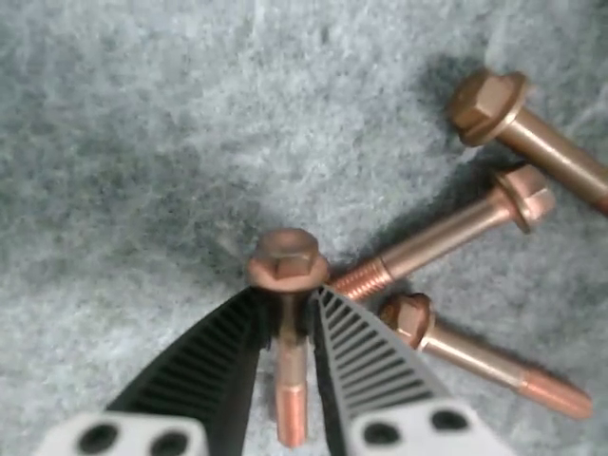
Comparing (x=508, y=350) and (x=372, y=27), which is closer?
(x=372, y=27)

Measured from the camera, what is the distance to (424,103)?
115mm

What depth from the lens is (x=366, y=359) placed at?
0.301 feet

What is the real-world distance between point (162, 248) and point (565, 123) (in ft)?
0.386

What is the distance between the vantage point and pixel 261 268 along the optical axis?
109 millimetres

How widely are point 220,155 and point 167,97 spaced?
21 millimetres

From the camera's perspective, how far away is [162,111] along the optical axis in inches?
4.61

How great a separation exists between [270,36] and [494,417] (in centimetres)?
13.5

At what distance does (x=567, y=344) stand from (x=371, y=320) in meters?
0.072

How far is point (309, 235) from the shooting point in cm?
11.2

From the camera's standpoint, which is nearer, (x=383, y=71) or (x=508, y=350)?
(x=383, y=71)

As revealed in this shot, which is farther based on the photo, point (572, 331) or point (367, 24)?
point (572, 331)

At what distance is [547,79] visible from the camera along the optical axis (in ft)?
0.369

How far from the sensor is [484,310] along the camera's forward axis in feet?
0.427

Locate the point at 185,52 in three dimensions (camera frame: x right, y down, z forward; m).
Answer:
(-0.031, -0.046, 0.113)

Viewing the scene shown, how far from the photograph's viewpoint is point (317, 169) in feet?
0.394

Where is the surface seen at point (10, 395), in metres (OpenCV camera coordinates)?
(-0.098, 0.056, 0.143)

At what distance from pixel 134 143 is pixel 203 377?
67 mm

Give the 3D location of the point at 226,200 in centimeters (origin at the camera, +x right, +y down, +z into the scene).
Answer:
(-2.2, -0.7, 12.3)

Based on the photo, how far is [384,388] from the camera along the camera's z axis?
84mm

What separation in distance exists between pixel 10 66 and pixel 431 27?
0.112 meters
